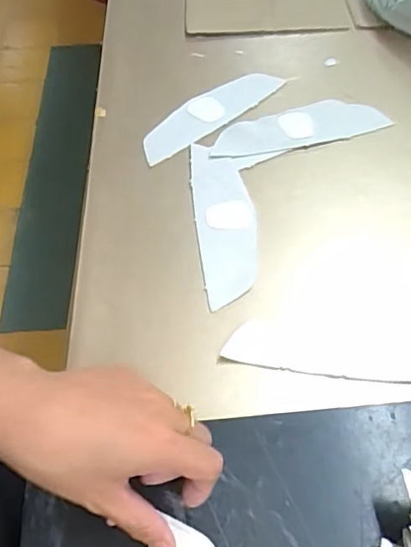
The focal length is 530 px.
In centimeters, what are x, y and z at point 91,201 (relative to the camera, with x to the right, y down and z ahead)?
(-11.4, -7.2, 52.8)

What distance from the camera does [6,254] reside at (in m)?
1.404

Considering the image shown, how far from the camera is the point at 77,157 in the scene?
1.496m

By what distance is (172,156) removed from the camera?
0.543 metres

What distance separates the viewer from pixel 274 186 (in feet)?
1.704

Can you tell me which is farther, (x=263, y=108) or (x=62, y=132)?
(x=62, y=132)

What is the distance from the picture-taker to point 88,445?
0.873 feet

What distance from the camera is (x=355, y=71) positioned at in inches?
24.48

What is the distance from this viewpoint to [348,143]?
0.550 meters

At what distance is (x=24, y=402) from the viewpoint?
10.67 inches

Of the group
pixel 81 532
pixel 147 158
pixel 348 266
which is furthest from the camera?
pixel 147 158

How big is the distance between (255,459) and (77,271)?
236mm

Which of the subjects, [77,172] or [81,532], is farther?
[77,172]

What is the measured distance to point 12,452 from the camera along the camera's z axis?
26.4cm

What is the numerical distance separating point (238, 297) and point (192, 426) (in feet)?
0.511

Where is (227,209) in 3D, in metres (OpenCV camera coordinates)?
(0.020, -0.060, 0.497)

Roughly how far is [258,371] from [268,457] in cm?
7.4

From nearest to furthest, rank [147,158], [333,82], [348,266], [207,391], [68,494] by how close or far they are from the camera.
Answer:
1. [68,494]
2. [207,391]
3. [348,266]
4. [147,158]
5. [333,82]

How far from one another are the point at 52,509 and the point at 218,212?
0.936ft

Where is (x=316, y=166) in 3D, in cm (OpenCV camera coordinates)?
(11.1, -10.8, 53.5)

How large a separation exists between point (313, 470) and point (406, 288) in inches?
7.19

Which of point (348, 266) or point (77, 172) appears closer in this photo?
point (348, 266)

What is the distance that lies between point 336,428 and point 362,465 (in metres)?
0.028
